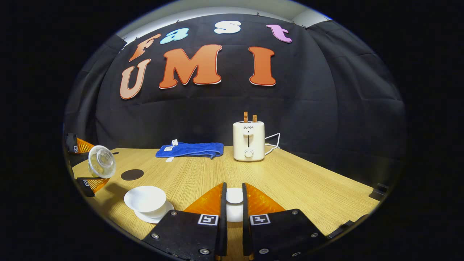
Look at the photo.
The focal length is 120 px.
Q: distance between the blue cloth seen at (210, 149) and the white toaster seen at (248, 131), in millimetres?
235
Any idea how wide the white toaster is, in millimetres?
122
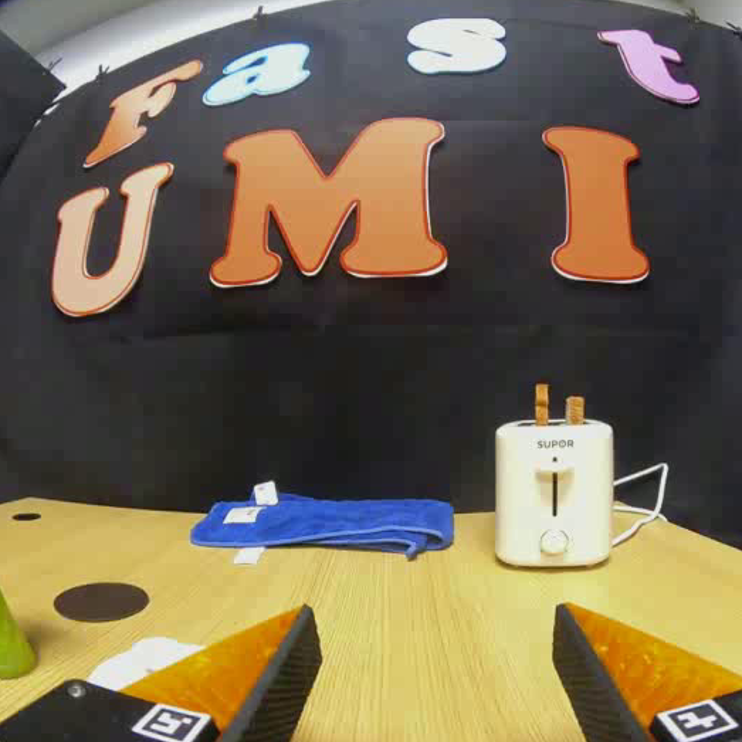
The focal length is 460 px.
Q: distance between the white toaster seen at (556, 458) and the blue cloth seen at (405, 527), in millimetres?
232
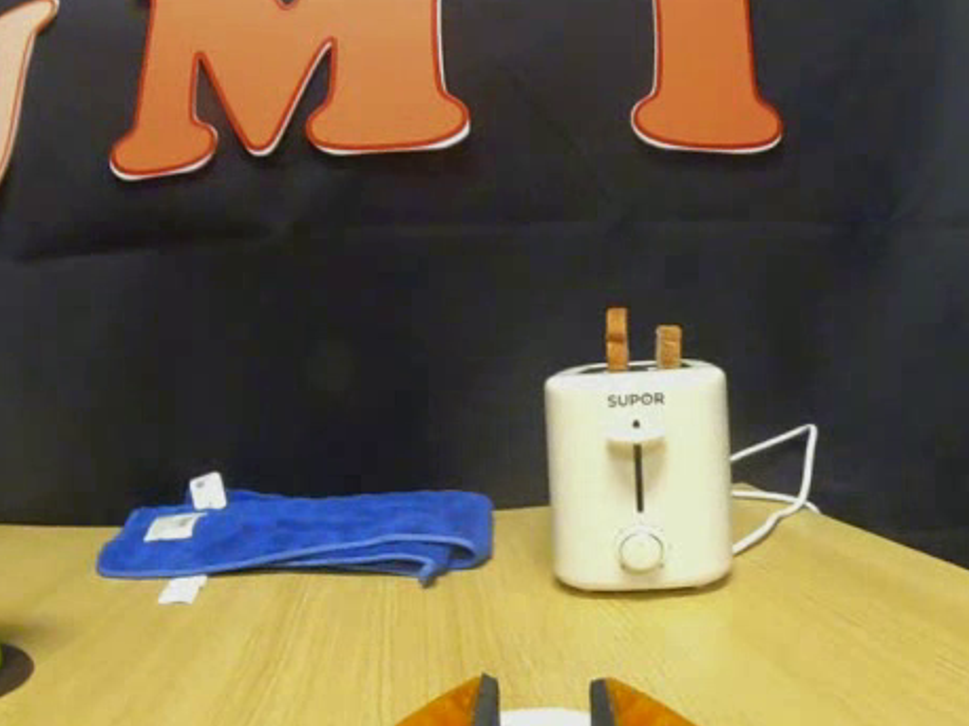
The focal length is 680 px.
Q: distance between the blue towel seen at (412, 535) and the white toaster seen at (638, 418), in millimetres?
235
